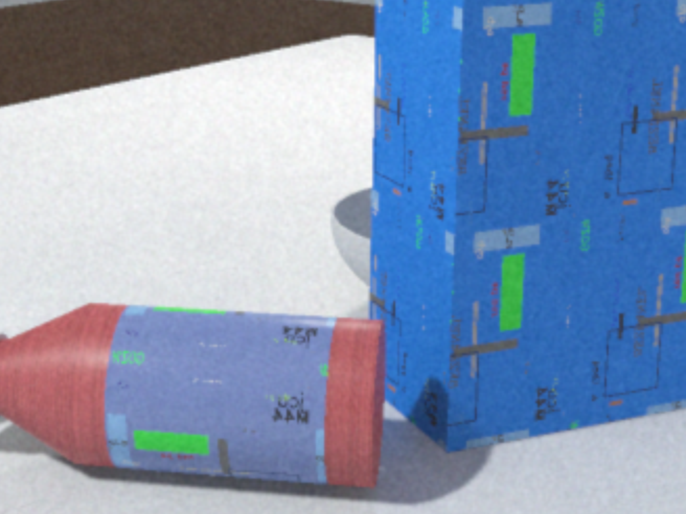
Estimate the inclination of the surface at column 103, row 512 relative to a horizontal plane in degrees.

0°.

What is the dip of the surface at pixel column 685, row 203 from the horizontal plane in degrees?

90°.

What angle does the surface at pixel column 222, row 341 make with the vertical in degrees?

61°.

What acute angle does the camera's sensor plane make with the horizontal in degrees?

72°.

